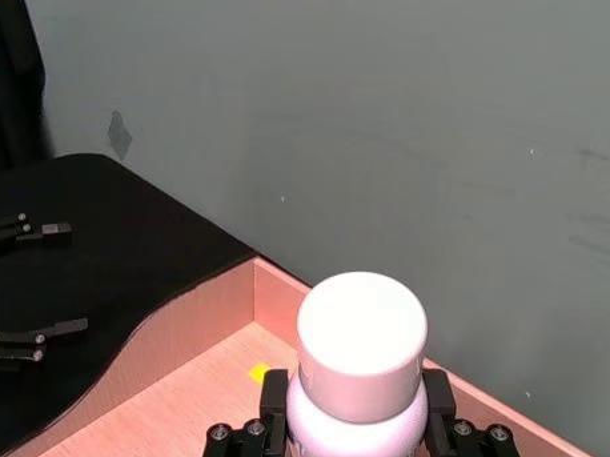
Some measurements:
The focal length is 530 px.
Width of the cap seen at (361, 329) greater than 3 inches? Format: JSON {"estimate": false}
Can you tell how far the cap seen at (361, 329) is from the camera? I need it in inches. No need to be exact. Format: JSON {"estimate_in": 5}
